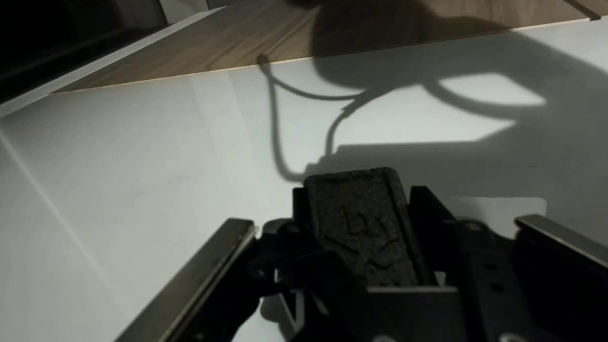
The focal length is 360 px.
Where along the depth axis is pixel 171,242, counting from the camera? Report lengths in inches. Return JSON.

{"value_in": 9.6}

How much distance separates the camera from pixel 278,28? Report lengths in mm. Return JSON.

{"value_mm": 786}

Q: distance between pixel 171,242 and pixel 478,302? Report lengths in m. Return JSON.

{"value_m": 0.208}

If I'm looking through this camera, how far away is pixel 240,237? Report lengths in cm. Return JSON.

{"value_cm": 11.4}

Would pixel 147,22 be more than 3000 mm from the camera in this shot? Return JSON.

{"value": false}

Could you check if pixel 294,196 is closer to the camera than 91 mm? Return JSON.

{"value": false}

